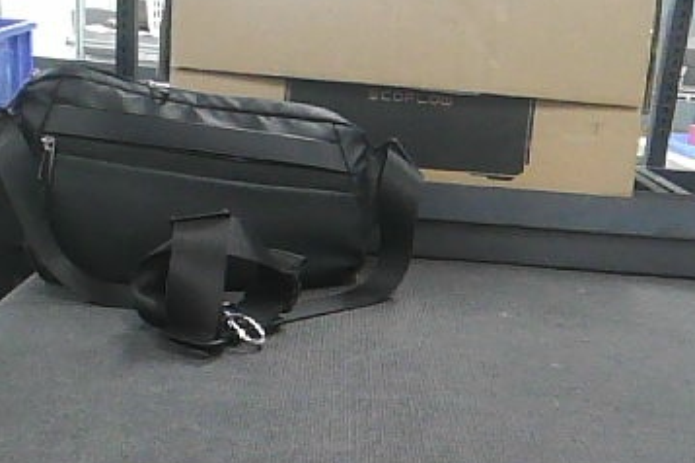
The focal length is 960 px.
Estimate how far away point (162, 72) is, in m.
0.92
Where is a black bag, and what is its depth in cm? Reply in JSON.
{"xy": [162, 199], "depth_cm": 75.0}
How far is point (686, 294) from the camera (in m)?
0.88
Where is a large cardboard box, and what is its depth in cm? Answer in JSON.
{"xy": [499, 63], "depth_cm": 89.1}
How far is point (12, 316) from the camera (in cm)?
70.3
